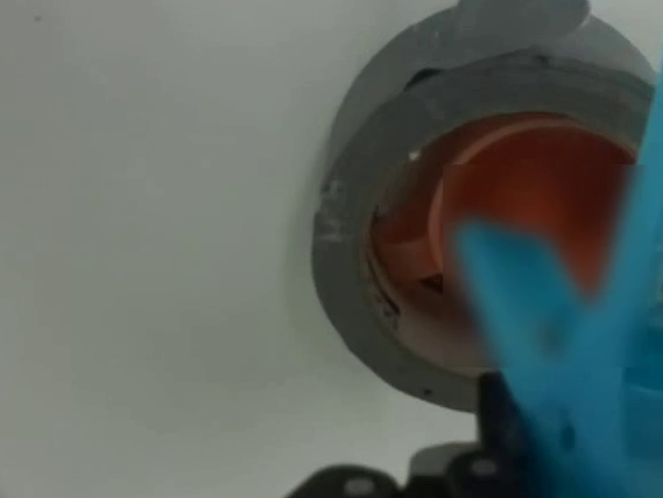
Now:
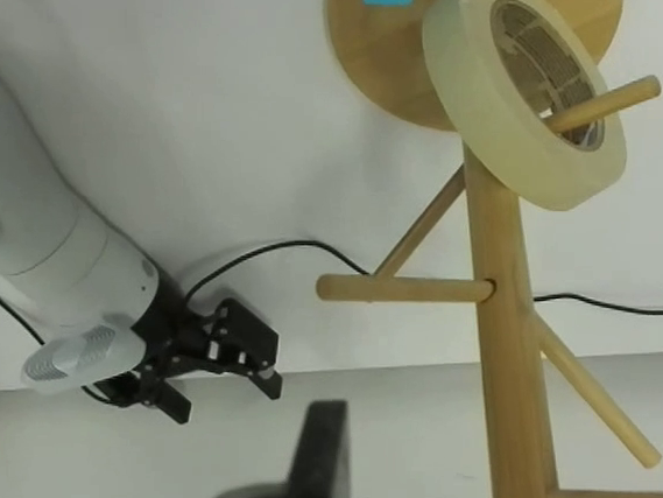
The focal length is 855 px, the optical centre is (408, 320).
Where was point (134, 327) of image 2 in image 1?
out of view
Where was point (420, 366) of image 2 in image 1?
out of view
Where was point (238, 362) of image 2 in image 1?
out of view
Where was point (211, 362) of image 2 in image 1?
out of view
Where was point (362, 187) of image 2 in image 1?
out of view
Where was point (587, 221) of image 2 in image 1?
out of view
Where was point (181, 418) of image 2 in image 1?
out of view
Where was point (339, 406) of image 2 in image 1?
on the gripper
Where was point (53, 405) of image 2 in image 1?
out of view
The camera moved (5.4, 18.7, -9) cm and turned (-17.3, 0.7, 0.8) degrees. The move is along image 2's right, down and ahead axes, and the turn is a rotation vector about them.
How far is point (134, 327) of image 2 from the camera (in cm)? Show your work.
Match in image 1: out of view, so can't triangulate
Estimated depth ≈ 60.5 cm
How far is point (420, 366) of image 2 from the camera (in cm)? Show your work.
Match in image 1: out of view, so can't triangulate
Estimated depth ≈ 77.0 cm
